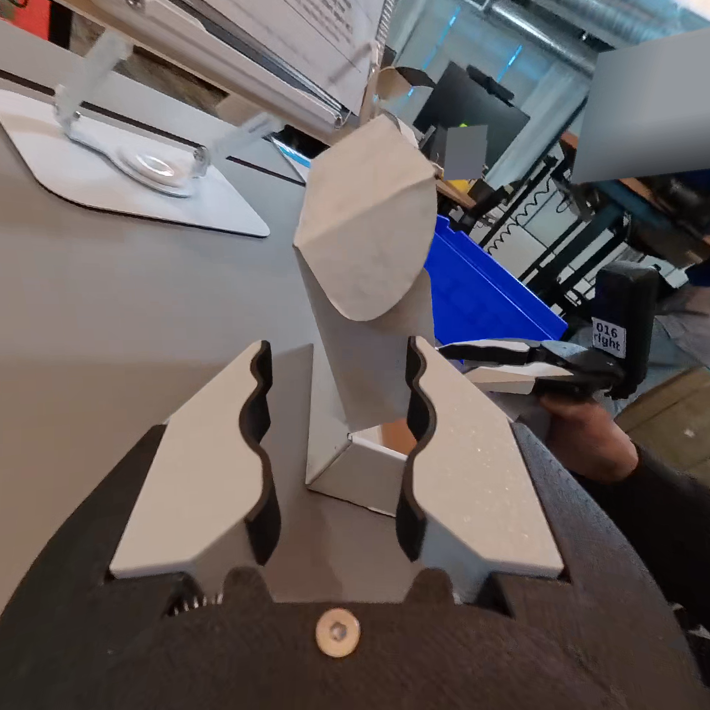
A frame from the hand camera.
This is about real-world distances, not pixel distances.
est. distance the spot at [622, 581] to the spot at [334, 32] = 42.8cm
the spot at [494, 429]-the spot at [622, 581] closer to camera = the spot at [622, 581]
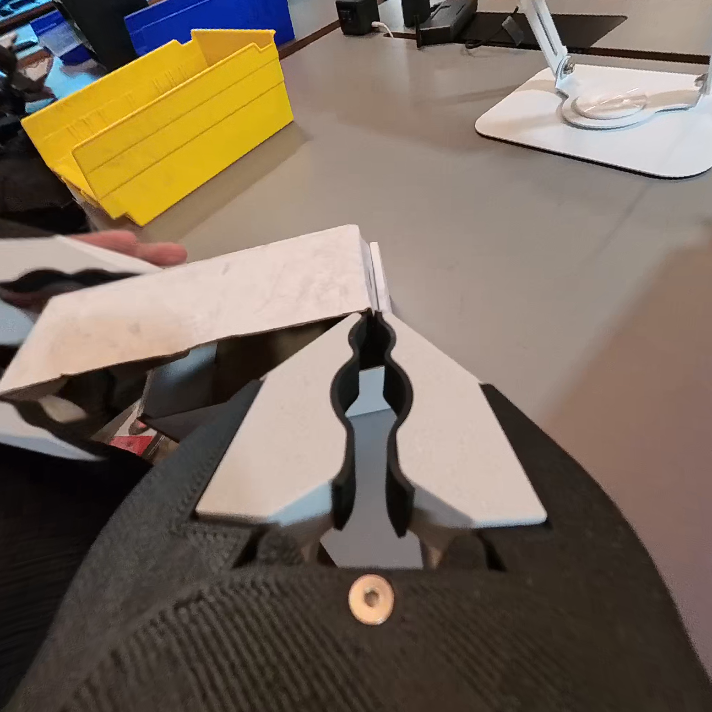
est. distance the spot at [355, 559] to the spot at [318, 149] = 45.9cm
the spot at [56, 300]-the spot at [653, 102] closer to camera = the spot at [56, 300]
